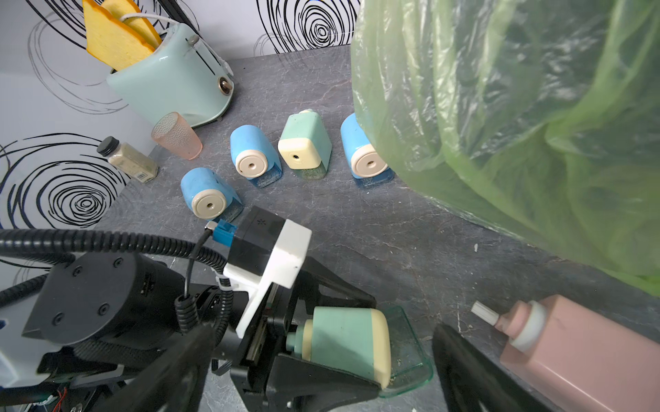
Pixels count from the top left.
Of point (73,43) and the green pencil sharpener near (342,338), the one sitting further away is point (73,43).
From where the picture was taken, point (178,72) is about 46.9 cm away.
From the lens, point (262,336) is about 17.0 cm away.
